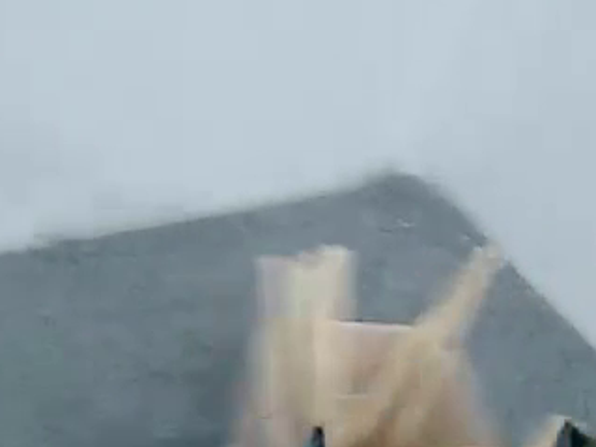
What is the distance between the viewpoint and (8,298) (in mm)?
464

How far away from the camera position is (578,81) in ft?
1.911

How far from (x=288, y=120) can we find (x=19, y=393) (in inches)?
9.13

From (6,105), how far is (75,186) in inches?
2.55

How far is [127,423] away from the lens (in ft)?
1.330

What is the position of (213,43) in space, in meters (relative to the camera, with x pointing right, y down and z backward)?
(-0.046, -0.099, -0.485)

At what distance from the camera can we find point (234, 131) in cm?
52.7

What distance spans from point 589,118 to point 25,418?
40.6 centimetres

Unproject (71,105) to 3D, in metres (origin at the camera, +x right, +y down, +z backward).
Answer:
(-0.116, -0.060, -0.459)

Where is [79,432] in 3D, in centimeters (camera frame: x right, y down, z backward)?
(-10.2, 9.8, -40.1)

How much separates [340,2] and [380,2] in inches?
1.14

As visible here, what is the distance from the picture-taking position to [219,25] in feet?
1.580

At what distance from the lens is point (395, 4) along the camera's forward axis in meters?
0.538

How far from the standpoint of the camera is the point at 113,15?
44.4 centimetres

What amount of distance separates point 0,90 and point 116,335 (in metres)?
0.132

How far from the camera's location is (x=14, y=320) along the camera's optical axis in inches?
17.77

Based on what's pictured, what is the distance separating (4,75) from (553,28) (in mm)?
367

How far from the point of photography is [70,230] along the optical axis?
50.4cm
